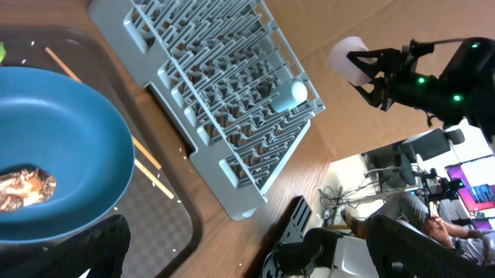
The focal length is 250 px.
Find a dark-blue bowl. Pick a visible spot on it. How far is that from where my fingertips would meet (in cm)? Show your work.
Where the fingertips would meet: pixel (246, 228), depth ≈ 9.5 cm
Dark-blue bowl: pixel (66, 135), depth ≈ 33.9 cm
Ahead = object depth - fingertip depth = 33.9 - 9.5 = 24.4 cm
Right of the fingertips ≈ -24.9 cm
Down from the fingertips ≈ -3.9 cm
Straight-line distance = √(ahead² + right² + down²) = √(24.4² + (-24.9)² + (-3.9)²) = 35.1 cm
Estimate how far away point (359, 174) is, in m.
3.325
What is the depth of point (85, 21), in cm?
42.5
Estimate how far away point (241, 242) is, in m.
0.504
